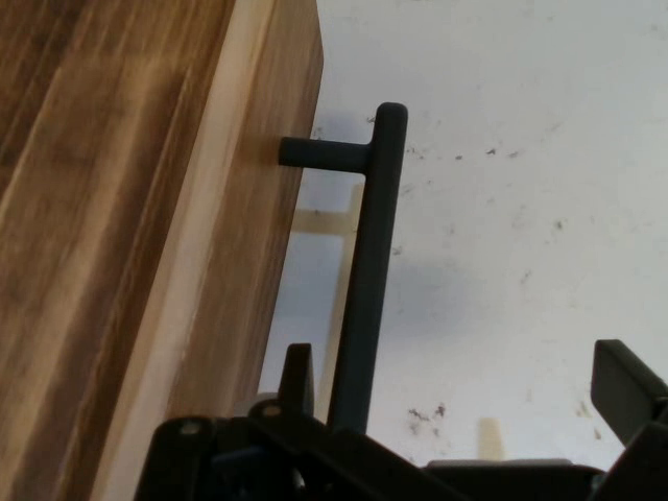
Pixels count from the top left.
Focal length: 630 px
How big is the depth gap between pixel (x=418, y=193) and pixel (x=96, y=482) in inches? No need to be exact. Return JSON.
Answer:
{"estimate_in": 7}
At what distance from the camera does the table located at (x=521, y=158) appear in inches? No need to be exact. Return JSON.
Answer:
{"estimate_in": 14}
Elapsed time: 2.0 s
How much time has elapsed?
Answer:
The elapsed time is 2.0 s.
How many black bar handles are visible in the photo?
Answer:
There is one black bar handle.
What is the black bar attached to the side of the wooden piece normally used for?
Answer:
Pulling or gripping
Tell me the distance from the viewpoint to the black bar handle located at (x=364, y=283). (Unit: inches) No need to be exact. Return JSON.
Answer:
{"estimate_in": 10}
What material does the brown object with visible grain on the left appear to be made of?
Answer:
Wood
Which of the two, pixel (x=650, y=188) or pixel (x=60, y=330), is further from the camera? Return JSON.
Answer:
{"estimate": "pixel (x=650, y=188)"}
